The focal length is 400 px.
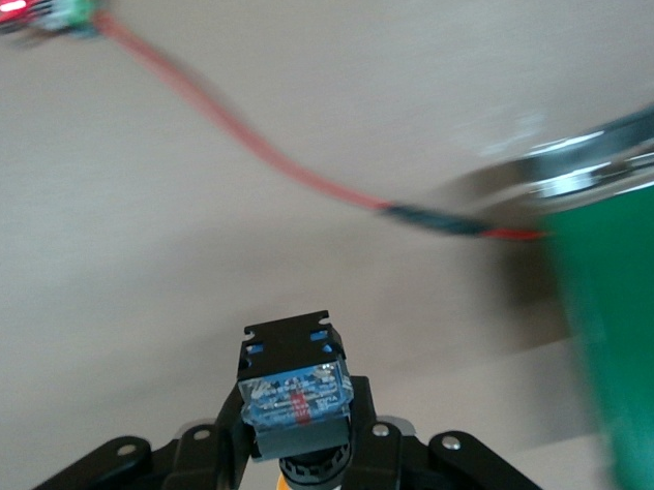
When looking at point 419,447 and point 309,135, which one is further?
point 309,135

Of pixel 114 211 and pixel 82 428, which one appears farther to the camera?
pixel 82 428

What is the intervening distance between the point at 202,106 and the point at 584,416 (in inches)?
12.04

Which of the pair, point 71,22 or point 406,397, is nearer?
point 71,22

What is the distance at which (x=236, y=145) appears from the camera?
23.3 cm

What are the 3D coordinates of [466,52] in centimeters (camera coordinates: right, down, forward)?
(7.4, -10.3, 21.4)

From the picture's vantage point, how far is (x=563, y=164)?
6.31 inches

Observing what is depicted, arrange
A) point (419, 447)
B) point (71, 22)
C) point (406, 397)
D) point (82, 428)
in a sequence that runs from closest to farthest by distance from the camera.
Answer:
point (419, 447)
point (71, 22)
point (406, 397)
point (82, 428)

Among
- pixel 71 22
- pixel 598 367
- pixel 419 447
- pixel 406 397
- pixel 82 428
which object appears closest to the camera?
pixel 419 447

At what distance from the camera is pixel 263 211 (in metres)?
0.24

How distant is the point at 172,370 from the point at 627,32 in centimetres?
33.1

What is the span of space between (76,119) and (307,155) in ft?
0.46

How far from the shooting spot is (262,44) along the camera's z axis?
0.722 feet

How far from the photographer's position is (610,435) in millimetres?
186

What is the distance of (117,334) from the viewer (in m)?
0.27

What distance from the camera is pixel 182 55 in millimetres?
224

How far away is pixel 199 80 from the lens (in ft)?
0.74

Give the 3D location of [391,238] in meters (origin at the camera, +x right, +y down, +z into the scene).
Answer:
(0.038, -0.004, 0.239)

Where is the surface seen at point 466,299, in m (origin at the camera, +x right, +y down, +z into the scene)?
(0.085, 0.033, 0.244)

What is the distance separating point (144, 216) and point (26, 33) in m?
0.12

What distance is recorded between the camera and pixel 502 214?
23.1 cm

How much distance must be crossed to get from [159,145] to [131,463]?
0.601 ft

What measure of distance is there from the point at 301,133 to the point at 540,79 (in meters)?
0.13
